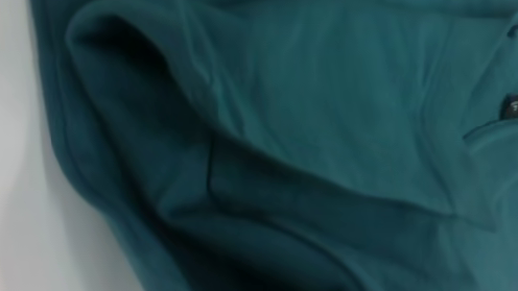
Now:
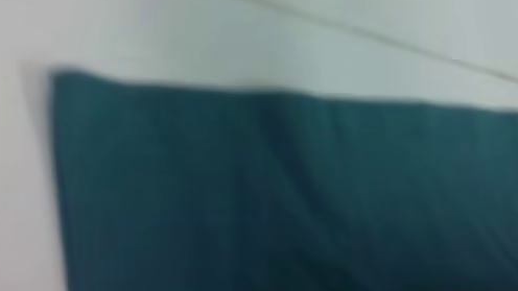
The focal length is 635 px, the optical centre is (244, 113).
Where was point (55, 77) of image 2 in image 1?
out of view
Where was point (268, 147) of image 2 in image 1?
out of view
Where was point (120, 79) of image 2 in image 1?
out of view
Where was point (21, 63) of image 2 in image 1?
out of view
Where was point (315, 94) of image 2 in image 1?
out of view
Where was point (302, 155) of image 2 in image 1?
out of view
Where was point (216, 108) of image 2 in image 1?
out of view
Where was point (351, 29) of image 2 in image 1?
out of view
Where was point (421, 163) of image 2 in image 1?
out of view
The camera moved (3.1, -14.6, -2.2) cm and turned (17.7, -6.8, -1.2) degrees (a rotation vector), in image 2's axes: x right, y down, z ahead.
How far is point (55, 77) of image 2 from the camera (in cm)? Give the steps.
Match in image 1: out of view, so can't triangulate
Estimated depth: about 29.8 cm
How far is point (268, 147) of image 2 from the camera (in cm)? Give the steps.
Match in image 1: out of view, so can't triangulate
Estimated depth: about 35.0 cm
